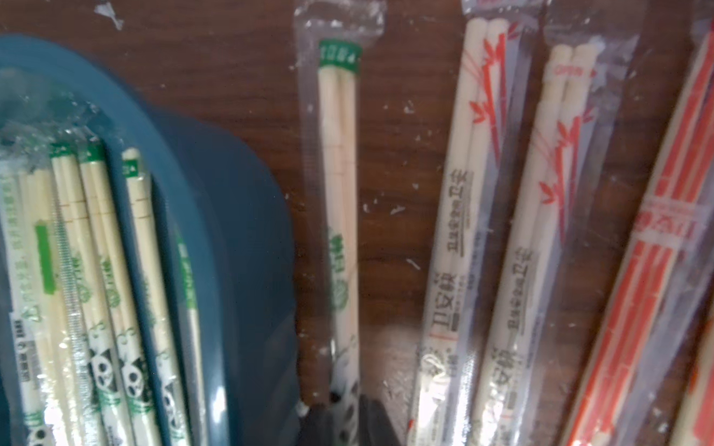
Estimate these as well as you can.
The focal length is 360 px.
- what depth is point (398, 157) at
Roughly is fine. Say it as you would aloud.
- one hundred twenty-six millimetres
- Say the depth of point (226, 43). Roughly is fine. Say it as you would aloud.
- one hundred thirty-five millimetres
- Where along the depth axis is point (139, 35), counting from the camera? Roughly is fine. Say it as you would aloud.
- one hundred forty-two millimetres
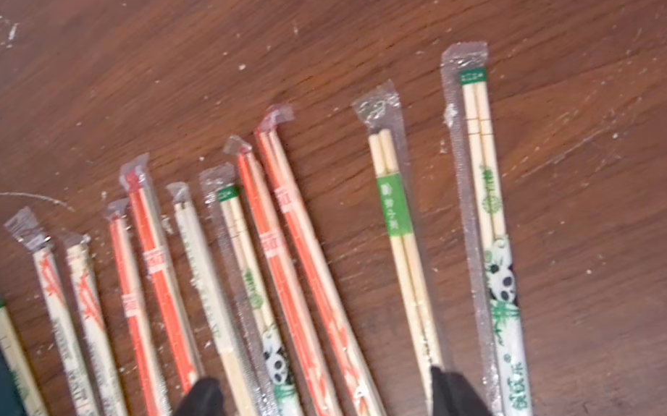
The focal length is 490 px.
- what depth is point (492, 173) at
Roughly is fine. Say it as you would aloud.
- two hundred twenty-three millimetres
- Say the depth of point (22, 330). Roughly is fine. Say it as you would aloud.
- two hundred ninety-six millimetres
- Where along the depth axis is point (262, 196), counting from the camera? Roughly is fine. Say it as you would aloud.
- two hundred forty-eight millimetres
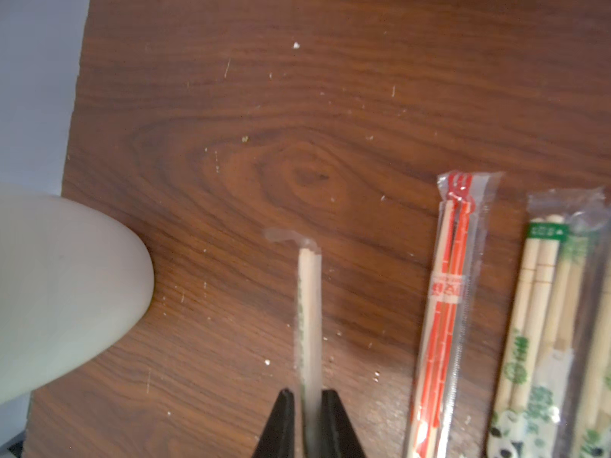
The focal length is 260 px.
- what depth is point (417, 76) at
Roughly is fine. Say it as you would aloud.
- one hundred twenty-three millimetres
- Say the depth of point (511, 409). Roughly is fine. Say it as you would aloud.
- one hundred three millimetres
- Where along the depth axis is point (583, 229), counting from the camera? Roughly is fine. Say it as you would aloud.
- one hundred one millimetres
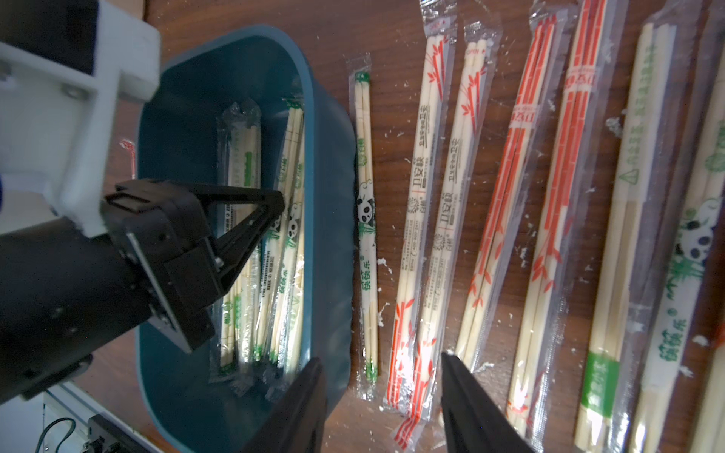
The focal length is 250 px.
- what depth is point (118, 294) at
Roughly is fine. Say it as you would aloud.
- one hundred fifteen millimetres
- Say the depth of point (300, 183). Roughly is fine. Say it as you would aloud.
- two hundred eight millimetres
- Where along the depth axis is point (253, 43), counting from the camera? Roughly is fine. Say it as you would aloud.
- one hundred forty-seven millimetres
